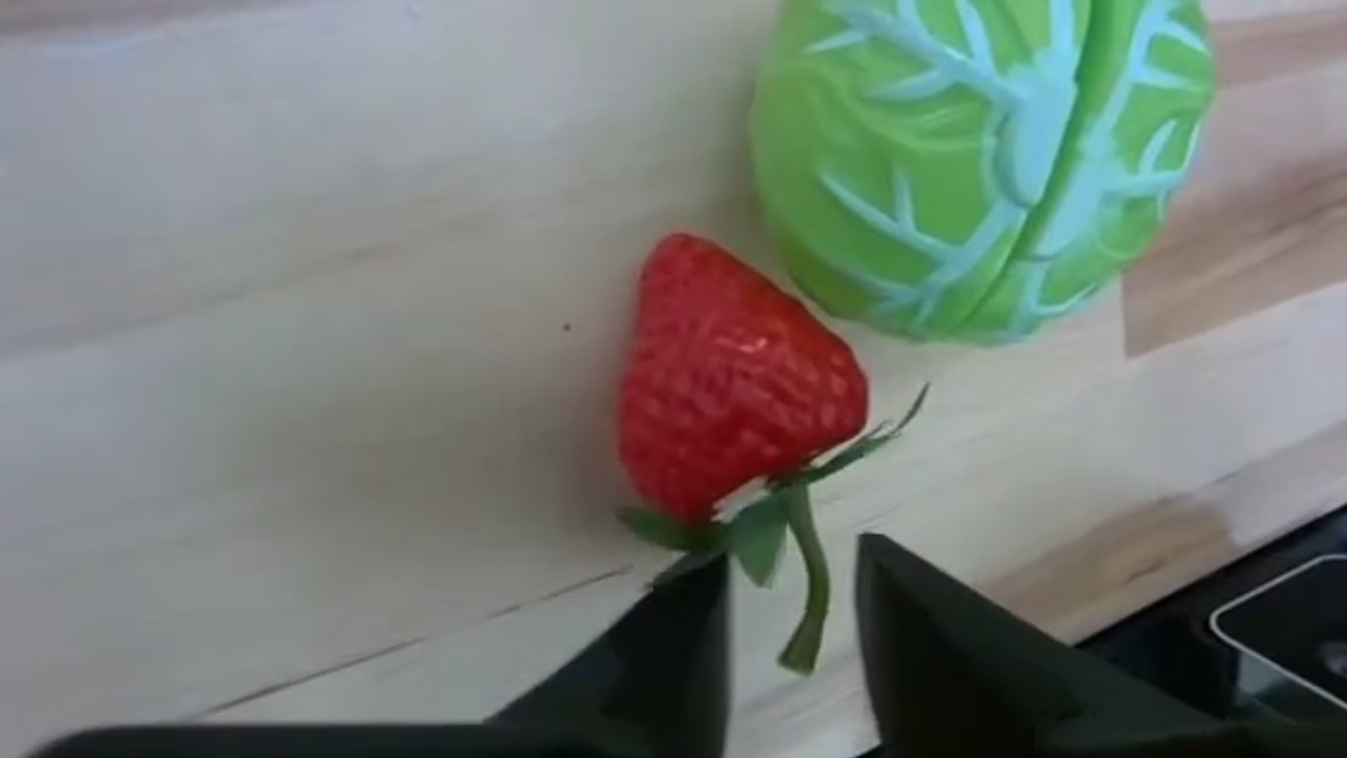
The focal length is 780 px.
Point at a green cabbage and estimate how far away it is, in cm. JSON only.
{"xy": [985, 144], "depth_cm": 7.6}
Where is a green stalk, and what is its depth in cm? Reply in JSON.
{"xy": [814, 578], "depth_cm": 11.1}
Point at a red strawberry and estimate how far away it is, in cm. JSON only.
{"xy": [735, 380], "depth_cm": 8.4}
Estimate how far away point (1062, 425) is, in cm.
14.0
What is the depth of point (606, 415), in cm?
10.6
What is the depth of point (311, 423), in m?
0.092
